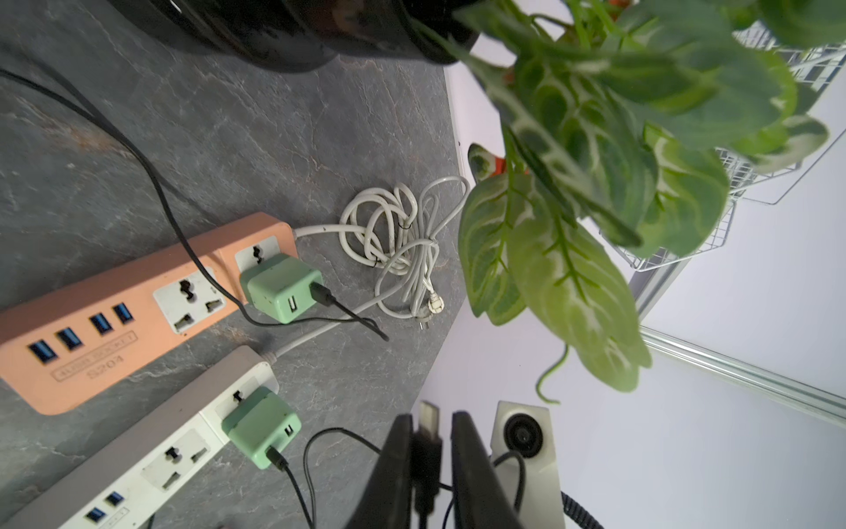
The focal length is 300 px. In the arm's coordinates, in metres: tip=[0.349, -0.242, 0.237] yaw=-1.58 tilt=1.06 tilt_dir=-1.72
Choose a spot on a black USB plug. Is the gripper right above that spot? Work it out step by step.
Black USB plug: at (427, 444)
Spot straight below the gripper: (123, 248)
Error right in the image ≈ -0.010 m (measured in the arm's xy plane; from this camera angle, the point appears right of the landing spot)
Error up in the image ≈ 0.015 m (measured in the arm's xy plane; from this camera angle, the point appears below the landing spot)
Image right, in the arm's axes = (cos(yaw), sin(yaw)) = (cos(-1.58), sin(-1.58)) = (-0.009, -1.000)
Image up, in the arm's axes = (-sin(yaw), cos(yaw)) = (1.000, -0.009)
Move = error right × image right + error up × image up = -0.010 × (-0.009, -1.000) + 0.015 × (1.000, -0.009) = (0.015, 0.010) m
Goal = tip + move = (0.349, -0.242) + (0.015, 0.010) = (0.364, -0.232) m
Length of the move = √(0.015² + 0.010²) = 0.018 m
Lined up (within 0.02 m)? 0.018 < 0.02, so yes
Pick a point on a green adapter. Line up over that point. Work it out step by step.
Green adapter: at (261, 426)
Spot straight below the gripper: (123, 248)
Error right in the image ≈ 0.001 m
Error up in the image ≈ -0.139 m
Image right, in the arm's axes = (cos(yaw), sin(yaw)) = (cos(-1.58), sin(-1.58)) = (-0.009, -1.000)
Image up, in the arm's axes = (-sin(yaw), cos(yaw)) = (1.000, -0.009)
Move = error right × image right + error up × image up = 0.001 × (-0.009, -1.000) + (-0.139) × (1.000, -0.009) = (-0.139, 0.000) m
Goal = tip + move = (0.349, -0.242) + (-0.139, 0.000) = (0.210, -0.242) m
Length of the move = √((-0.139)² + 0.000²) = 0.139 m
Lined up already (within 0.02 m)? 0.139 ≥ 0.02, so no
